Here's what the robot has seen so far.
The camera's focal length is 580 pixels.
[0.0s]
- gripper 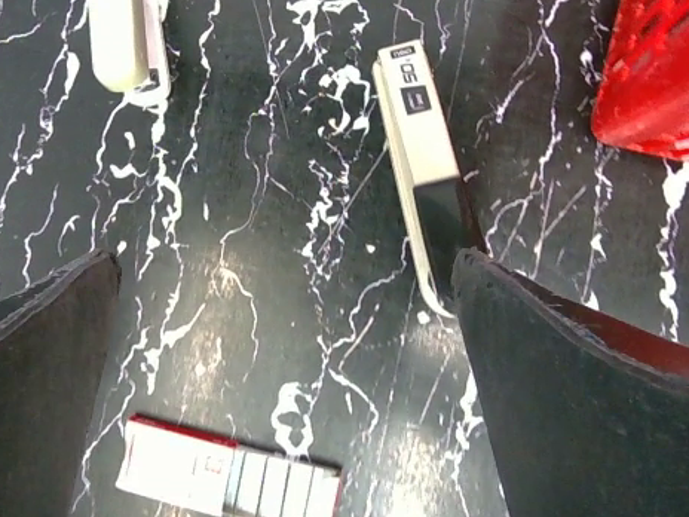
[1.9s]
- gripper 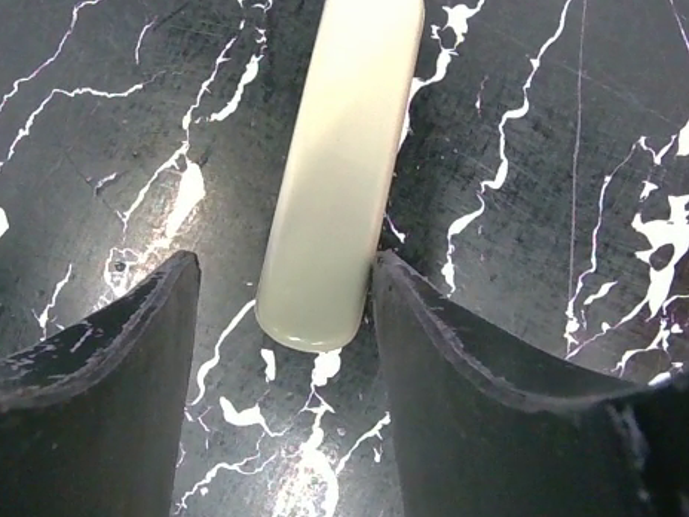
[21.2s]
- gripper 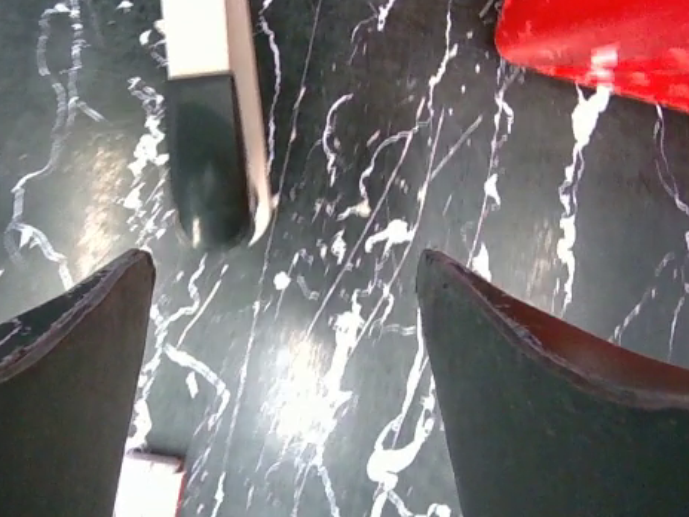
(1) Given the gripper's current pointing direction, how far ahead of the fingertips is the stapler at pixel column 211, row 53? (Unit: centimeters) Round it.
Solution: Approximately 9 cm
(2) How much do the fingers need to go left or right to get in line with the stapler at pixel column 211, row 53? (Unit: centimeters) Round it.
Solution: Left: 3 cm
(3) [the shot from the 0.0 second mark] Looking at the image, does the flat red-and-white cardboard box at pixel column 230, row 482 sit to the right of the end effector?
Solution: No
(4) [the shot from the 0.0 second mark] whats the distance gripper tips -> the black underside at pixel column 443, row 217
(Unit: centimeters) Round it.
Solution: Approximately 15 cm
